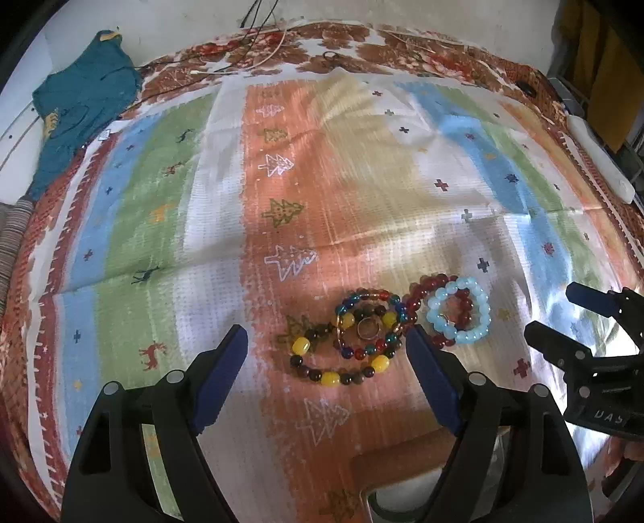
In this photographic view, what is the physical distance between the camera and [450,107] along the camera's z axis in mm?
375

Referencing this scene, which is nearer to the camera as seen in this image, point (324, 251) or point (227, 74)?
point (324, 251)

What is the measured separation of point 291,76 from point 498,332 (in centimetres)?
55.3

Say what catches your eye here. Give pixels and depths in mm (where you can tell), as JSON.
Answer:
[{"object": "striped woven cloth", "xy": [226, 225], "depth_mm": 232}, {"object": "multicoloured glass-bead bracelet", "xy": [372, 322]}, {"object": "open metal tin", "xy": [403, 495]}, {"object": "brown-and-yellow beaded bracelet", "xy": [334, 368]}]

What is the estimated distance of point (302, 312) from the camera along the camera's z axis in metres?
0.197

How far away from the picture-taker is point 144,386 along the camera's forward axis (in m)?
0.153

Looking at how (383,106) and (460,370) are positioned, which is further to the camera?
(383,106)

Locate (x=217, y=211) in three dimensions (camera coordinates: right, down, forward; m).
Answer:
(-0.114, -0.057, 0.239)

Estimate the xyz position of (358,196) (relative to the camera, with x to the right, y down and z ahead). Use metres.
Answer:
(0.034, -0.072, 0.248)

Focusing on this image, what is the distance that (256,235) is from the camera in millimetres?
229

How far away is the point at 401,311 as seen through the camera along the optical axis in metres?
0.197

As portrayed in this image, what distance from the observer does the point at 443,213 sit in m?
0.234

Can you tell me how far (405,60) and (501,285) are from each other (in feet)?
2.112

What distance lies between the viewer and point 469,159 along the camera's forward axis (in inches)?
11.64

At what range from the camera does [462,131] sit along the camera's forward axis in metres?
0.335

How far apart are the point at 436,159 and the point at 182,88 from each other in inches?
22.55

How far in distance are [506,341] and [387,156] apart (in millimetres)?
252

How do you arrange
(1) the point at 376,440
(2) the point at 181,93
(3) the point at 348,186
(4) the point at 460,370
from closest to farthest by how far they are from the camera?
1. (4) the point at 460,370
2. (1) the point at 376,440
3. (3) the point at 348,186
4. (2) the point at 181,93
